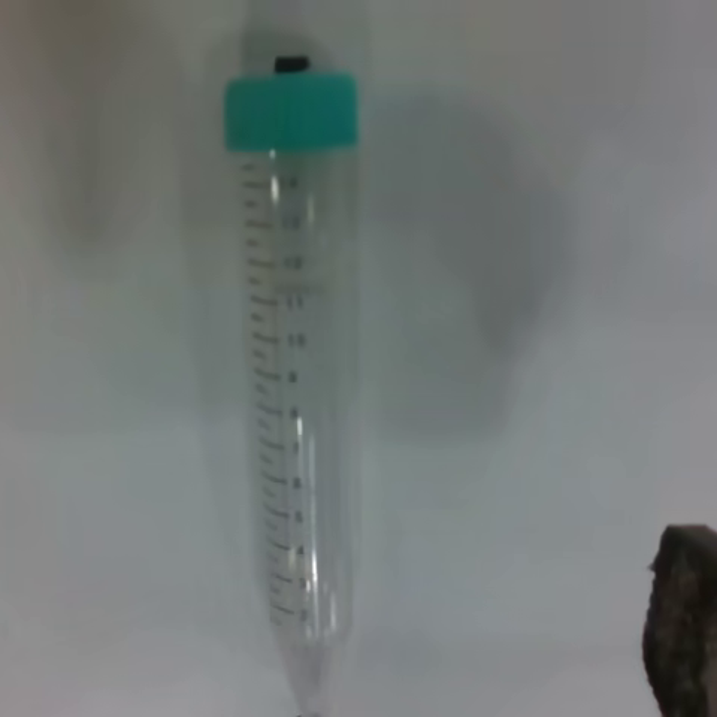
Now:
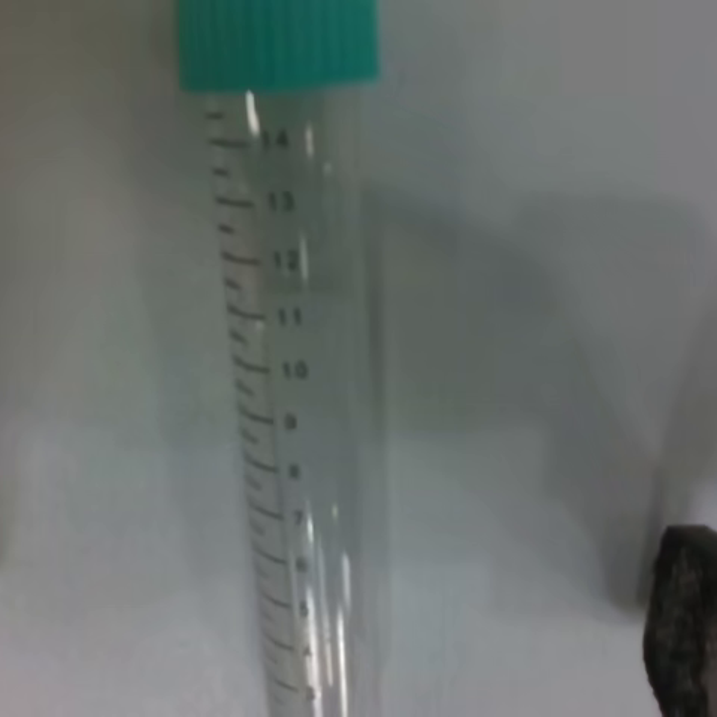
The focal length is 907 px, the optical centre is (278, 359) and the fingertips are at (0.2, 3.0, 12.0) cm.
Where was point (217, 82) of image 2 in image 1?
[250, 143]
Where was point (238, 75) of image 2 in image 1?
[265, 137]
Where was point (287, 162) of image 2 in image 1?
[296, 198]
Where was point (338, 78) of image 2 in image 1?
[332, 143]
